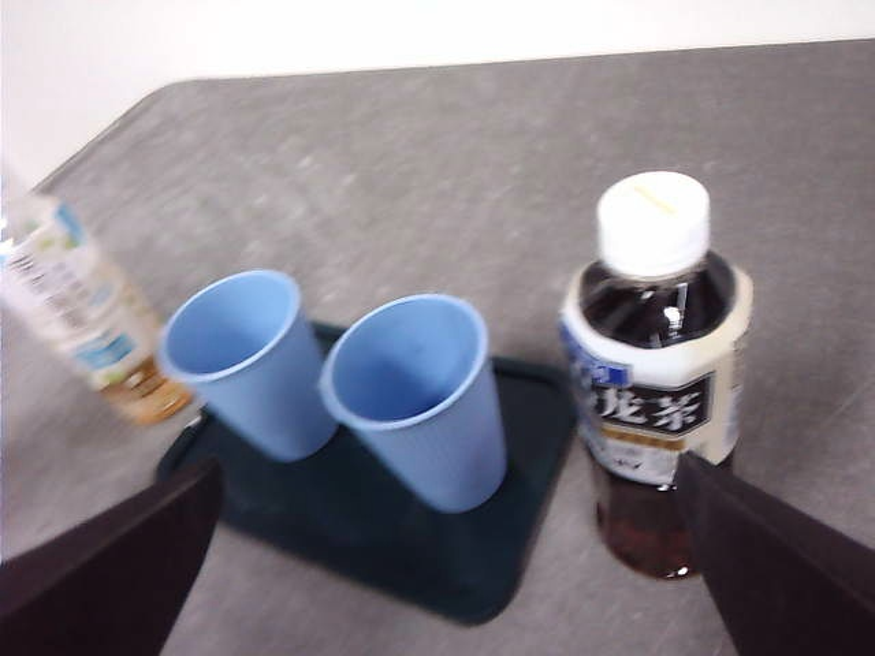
Question: After going 100 millimetres forward, am I still short of the oolong bottle? (Y/N)
Answer: N

Question: Where does the oolong bottle sit laterally compared with the fingertips, in mm?
Answer: 66 to the right

